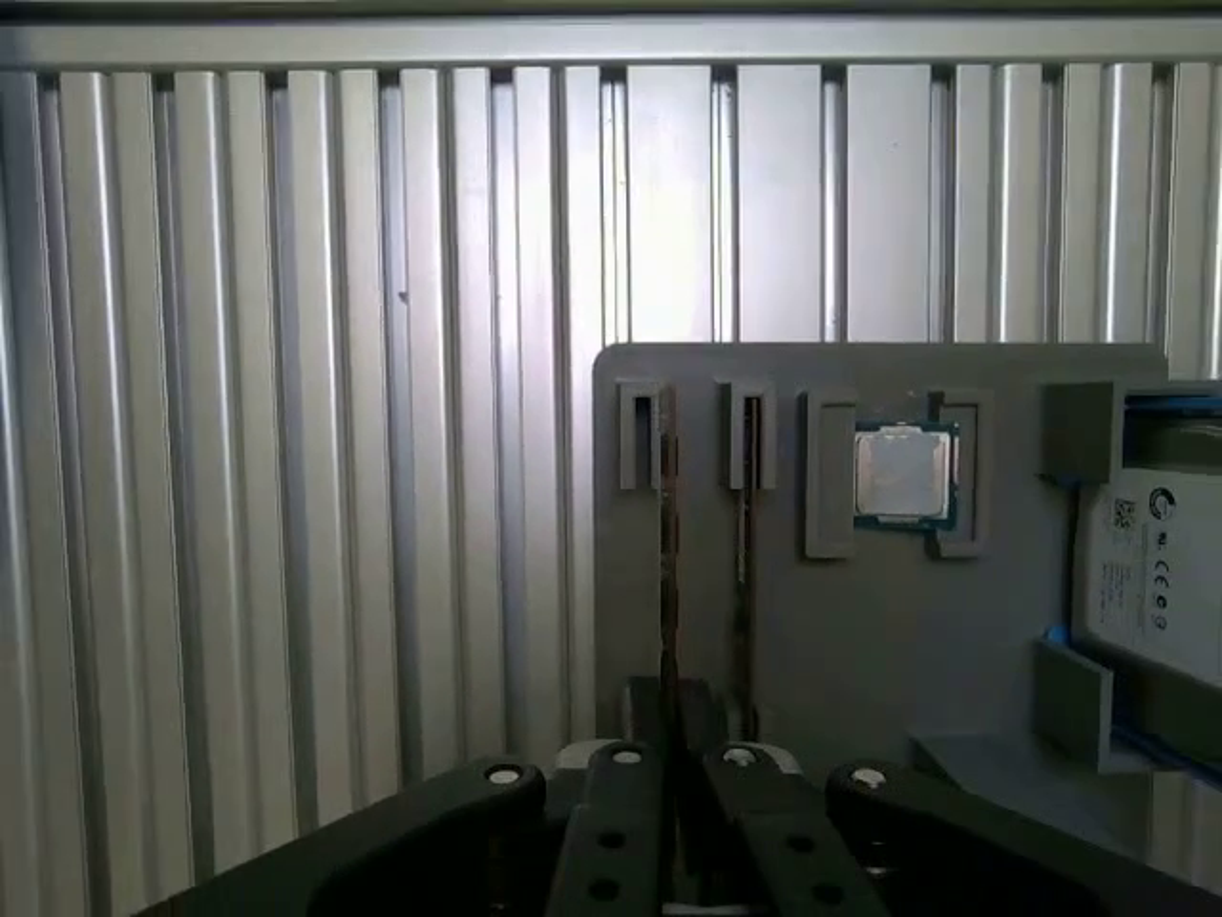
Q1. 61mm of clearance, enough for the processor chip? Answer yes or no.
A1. Yes.

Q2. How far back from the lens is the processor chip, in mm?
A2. 258mm.

